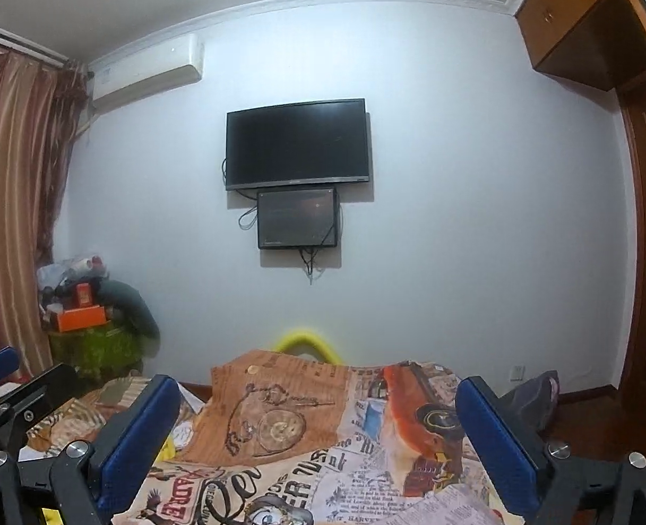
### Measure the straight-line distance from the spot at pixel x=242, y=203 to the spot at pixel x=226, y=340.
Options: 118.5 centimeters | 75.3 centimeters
75.3 centimeters

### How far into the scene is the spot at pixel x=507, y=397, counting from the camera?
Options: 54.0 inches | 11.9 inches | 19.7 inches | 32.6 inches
54.0 inches

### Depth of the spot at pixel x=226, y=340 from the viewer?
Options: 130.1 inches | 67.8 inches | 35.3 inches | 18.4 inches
67.8 inches

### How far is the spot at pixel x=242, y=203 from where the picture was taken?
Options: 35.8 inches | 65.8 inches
65.8 inches

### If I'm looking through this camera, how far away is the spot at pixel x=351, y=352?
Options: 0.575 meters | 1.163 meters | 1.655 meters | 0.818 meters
1.655 meters

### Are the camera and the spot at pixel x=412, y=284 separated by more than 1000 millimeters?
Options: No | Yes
Yes

